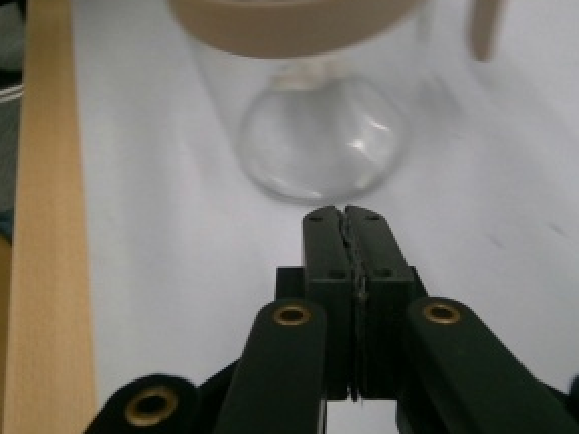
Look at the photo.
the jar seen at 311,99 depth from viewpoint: 20.2 centimetres
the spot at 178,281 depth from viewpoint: 17.2 centimetres
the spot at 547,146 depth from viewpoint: 17.4 centimetres
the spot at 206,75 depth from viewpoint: 22.3 centimetres
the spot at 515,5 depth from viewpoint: 21.4 centimetres
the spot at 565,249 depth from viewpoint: 15.4 centimetres
